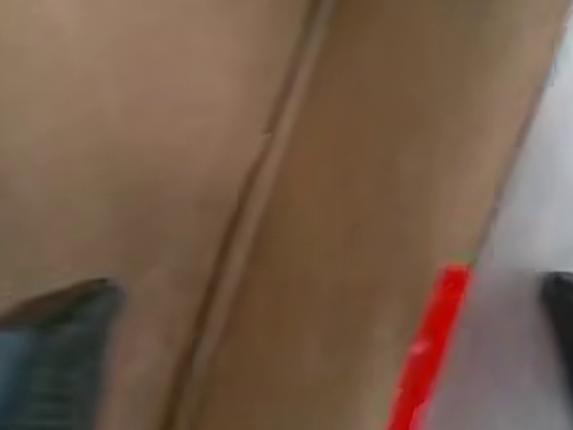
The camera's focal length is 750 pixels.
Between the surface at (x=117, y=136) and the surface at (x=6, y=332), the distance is 46 millimetres.
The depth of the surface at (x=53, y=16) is 100 millimetres.
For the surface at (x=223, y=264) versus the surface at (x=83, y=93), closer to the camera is the surface at (x=83, y=93).
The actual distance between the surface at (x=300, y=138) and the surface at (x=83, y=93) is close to 39 millimetres.
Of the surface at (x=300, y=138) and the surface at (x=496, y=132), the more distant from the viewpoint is the surface at (x=300, y=138).
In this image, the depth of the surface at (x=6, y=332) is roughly 75 millimetres.
